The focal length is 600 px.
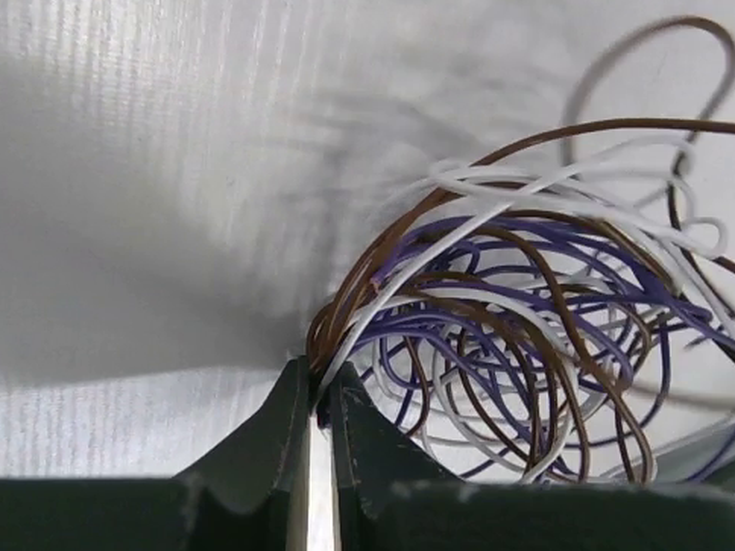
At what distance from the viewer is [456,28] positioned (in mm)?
136

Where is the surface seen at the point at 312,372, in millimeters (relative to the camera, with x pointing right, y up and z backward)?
(-13, -23, -140)

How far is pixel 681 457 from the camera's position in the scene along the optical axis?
0.40 metres

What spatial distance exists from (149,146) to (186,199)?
13mm

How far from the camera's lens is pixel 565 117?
6.77 inches

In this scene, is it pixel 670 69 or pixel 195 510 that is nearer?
pixel 195 510

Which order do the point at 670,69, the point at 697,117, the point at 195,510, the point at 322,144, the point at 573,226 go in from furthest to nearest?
the point at 697,117
the point at 670,69
the point at 573,226
the point at 322,144
the point at 195,510

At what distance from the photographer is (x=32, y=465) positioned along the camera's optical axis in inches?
4.66

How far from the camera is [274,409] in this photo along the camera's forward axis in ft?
0.35

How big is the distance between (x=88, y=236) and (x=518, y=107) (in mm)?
110

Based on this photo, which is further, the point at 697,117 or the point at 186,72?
the point at 697,117

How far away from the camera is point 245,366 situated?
0.463 ft

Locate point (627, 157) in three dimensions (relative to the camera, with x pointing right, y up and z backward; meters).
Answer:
(0.083, 0.038, -0.197)

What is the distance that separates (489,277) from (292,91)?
0.278ft

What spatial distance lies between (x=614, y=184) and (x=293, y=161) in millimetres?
120

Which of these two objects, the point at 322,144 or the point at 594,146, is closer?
the point at 322,144

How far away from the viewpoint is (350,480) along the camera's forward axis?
7.7 centimetres

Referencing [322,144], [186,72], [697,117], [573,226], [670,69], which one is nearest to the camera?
[186,72]

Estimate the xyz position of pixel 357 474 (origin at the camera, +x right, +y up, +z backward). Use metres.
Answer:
(-0.001, -0.027, -0.079)

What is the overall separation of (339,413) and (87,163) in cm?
6.2

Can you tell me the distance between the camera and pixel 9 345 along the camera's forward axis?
105 mm

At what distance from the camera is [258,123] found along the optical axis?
0.12 meters

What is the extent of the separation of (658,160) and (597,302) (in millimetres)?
61
